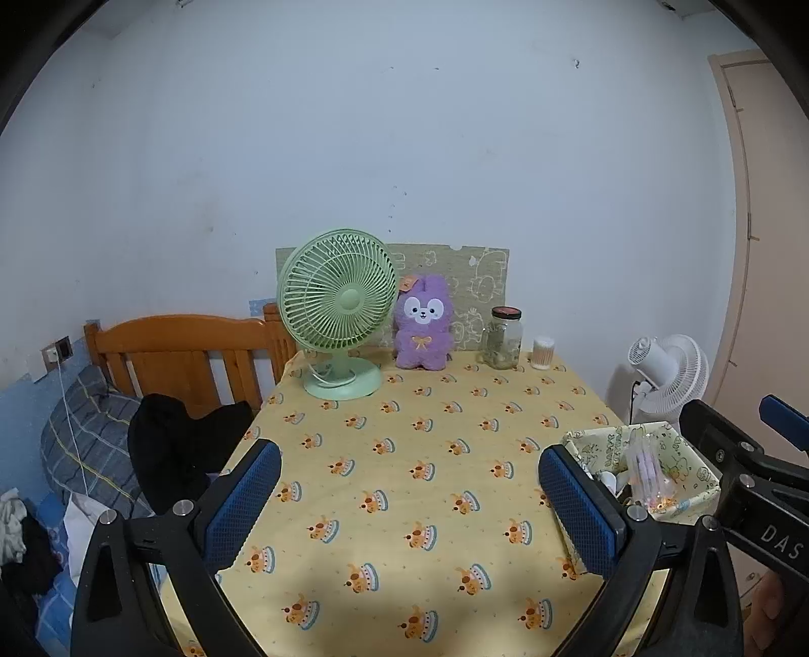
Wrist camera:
If the purple plush toy gets picked up only if it is not closer to the camera than the green desk fan, does the purple plush toy get picked up? Yes.
Stretching a string straight from the camera to each, which of the green desk fan or the purple plush toy needs less string? The green desk fan.
